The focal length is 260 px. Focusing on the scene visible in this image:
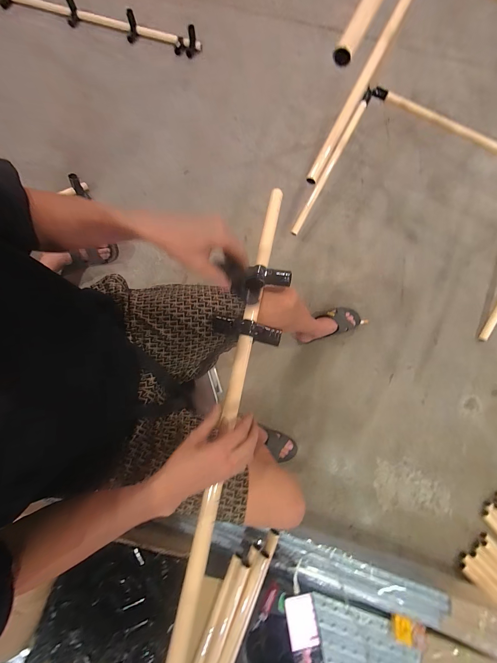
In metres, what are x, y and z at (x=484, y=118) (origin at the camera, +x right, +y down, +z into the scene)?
(1.222, -1.104, 1.358)

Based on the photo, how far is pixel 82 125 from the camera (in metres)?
1.242

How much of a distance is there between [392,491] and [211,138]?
161.7 centimetres

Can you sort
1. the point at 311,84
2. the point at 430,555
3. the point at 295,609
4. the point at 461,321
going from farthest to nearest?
the point at 311,84 → the point at 461,321 → the point at 430,555 → the point at 295,609

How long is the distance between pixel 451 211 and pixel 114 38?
5.670 ft

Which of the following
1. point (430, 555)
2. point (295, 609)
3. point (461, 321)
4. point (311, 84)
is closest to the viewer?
point (295, 609)

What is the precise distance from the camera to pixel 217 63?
1.239m

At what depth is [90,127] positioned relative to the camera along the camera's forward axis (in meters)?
1.241

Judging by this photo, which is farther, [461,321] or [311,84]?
[311,84]

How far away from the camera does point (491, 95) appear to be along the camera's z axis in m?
1.368

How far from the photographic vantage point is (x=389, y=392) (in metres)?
0.994

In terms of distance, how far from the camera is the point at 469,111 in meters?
1.354

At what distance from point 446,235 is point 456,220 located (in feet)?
0.281

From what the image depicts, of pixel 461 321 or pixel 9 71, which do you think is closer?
pixel 461 321

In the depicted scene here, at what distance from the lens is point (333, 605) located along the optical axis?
2.507 feet

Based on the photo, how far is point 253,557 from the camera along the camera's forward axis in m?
0.637

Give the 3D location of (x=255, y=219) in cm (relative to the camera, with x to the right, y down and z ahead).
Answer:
(2.9, -47.5, 110.9)

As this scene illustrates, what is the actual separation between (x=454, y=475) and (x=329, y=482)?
1.475 feet

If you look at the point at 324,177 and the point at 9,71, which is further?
the point at 9,71

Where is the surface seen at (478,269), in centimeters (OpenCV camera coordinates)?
(91.7, -24.6, 104.4)

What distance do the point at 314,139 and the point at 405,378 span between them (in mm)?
1069

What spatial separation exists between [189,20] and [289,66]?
549 millimetres

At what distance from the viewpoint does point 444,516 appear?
0.894 metres
